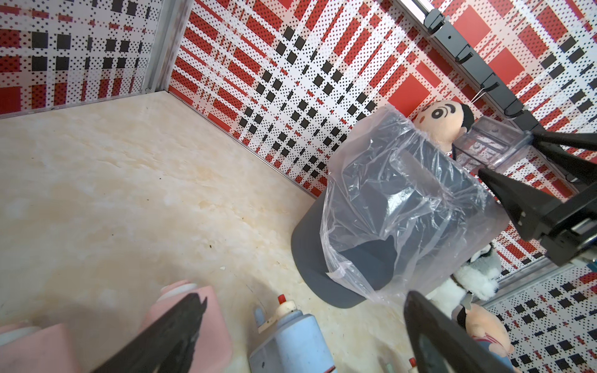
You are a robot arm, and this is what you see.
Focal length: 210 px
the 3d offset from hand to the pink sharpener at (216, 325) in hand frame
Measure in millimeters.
That's 74 mm to the left, 96 mm down and 48 mm forward.
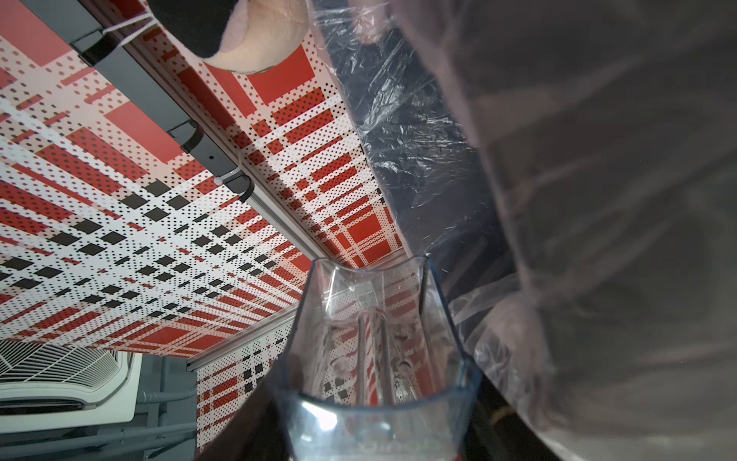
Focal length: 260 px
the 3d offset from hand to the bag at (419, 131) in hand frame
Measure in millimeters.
That's 41 mm to the right, 55 mm up and 182 mm forward.
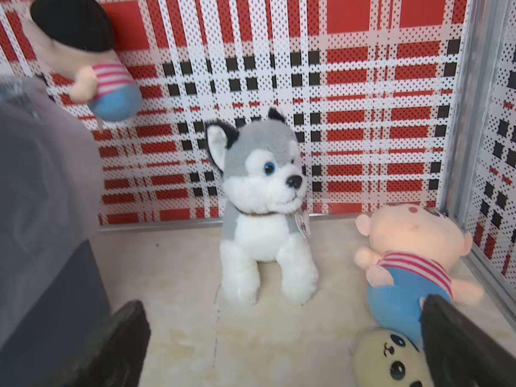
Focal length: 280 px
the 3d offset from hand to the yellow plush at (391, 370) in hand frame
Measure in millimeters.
That's 101 mm to the right, 195 mm down and 93 mm forward.
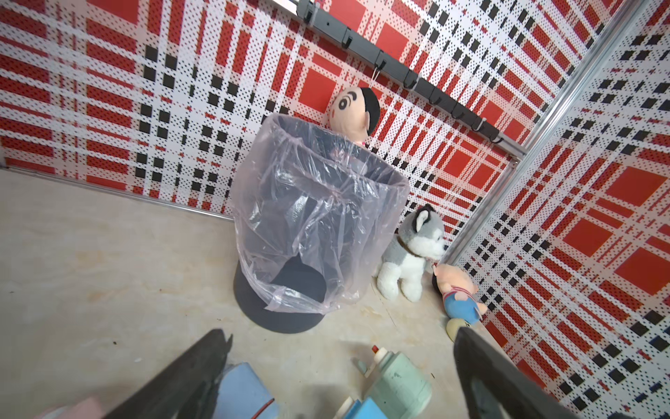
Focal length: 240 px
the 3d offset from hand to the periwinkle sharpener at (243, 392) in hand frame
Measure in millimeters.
That's 93 mm to the left, 165 mm down and 66 mm forward.
